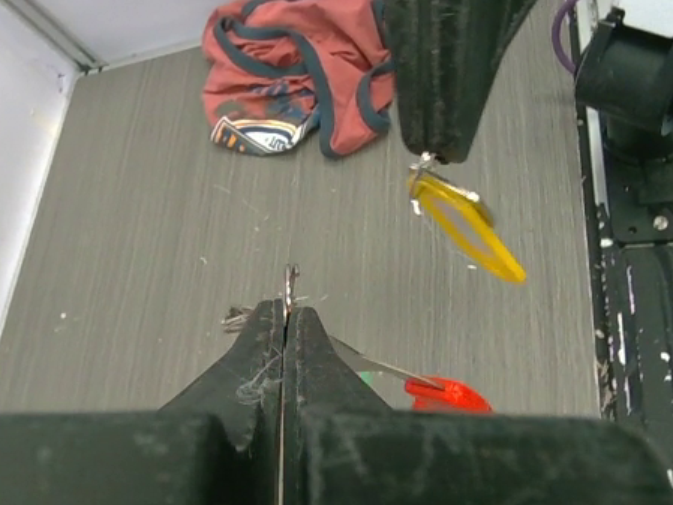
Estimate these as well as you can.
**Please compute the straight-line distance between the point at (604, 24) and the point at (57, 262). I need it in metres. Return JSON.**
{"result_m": 0.669}

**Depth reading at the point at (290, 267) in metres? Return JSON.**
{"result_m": 0.611}

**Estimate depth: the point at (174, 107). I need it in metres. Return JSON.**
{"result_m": 0.781}

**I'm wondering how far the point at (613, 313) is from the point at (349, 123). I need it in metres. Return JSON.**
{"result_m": 0.311}

